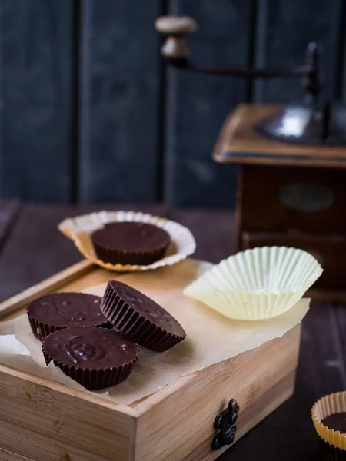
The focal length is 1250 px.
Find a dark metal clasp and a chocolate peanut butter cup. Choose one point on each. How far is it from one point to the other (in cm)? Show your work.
Dark metal clasp: pixel (226, 426), depth ≈ 63.9 cm
Chocolate peanut butter cup: pixel (91, 356), depth ≈ 59.9 cm
Gap in the image plane ≈ 7.7 cm
Depth gap = 63.9 − 59.9 = 4.0 cm
Straight-line distance = √(gap in the image plane² + depth gap²) = √(7.7² + 4.0²) = 8.7 cm
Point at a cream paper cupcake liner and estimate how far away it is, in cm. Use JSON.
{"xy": [104, 217], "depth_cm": 79.9}
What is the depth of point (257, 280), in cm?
70.7
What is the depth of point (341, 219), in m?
0.86
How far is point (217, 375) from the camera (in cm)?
62.5
